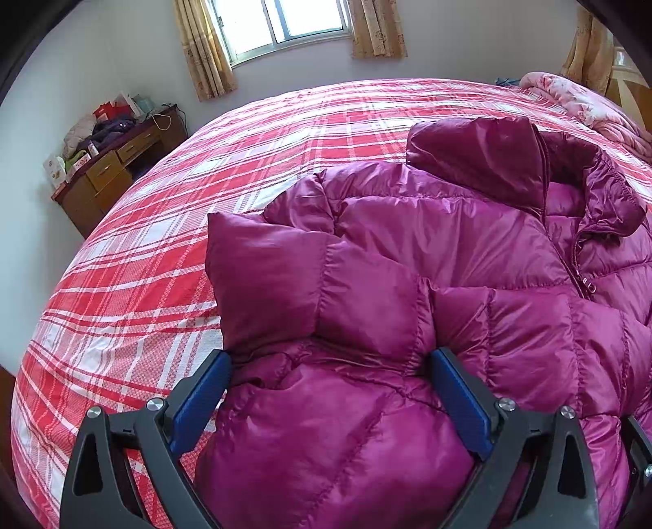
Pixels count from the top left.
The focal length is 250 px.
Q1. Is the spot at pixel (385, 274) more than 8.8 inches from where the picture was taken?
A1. No

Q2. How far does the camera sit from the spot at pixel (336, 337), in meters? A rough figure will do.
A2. 0.10 meters

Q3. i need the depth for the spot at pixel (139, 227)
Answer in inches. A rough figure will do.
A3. 11 inches

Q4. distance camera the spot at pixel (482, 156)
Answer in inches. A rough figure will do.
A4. 5 inches

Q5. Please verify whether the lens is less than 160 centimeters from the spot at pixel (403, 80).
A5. Yes

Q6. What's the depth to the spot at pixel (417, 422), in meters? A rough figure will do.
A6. 0.08 meters

